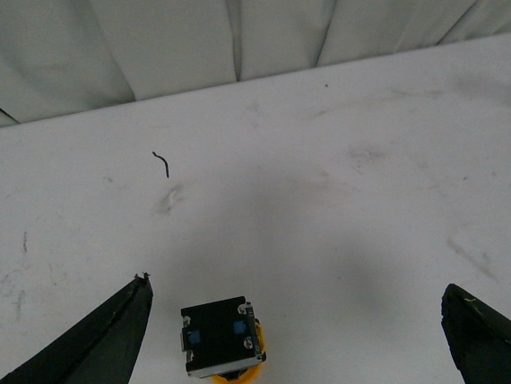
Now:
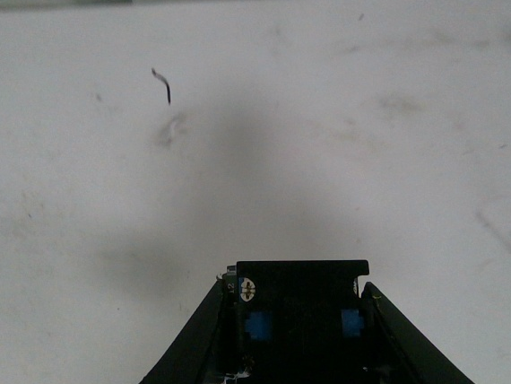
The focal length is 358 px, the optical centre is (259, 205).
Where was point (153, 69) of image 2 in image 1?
[153, 151]
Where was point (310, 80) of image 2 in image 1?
[286, 143]
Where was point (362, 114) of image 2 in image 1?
[334, 166]
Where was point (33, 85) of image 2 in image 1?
[57, 176]
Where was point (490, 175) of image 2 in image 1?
[456, 205]
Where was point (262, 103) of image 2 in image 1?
[245, 168]
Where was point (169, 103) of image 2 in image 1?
[168, 177]
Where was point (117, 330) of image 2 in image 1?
hidden
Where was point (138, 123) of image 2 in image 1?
[142, 197]
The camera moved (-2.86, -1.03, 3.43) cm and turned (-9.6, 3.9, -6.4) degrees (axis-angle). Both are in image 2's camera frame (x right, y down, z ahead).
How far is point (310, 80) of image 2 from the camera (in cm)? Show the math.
Match in image 1: (286, 143)
Lens distortion: small
Without the rotation = (286, 143) rotated by (9.6, -3.9, 6.4) degrees = (273, 81)
Disparity in x = 273 - 310 = -37 px
Pixels from centre = 273 - 259 = 14 px
Depth = (focal length × move right - pixels from centre × move ahead) / disparity = (358 × (-2.86) - 14 × 3.43) / (-37) = (-1023.88 - 48.02) / (-37) = -1071.9 / (-37) = 29.0 cm
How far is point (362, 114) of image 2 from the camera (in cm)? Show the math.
Match in image 1: (334, 166)
Lens distortion: small
Without the rotation = (334, 166) rotated by (9.6, -3.9, 6.4) degrees = (318, 112)
Disparity in x = 318 - 362 = -44 px
Pixels from centre = 318 - 259 = 59 px
Depth = (focal length × move right - pixels from centre × move ahead) / disparity = (358 × (-2.86) - 59 × 3.43) / (-44) = (-1023.88 - 202.37) / (-44) = -1226.25 / (-44) = 27.9 cm
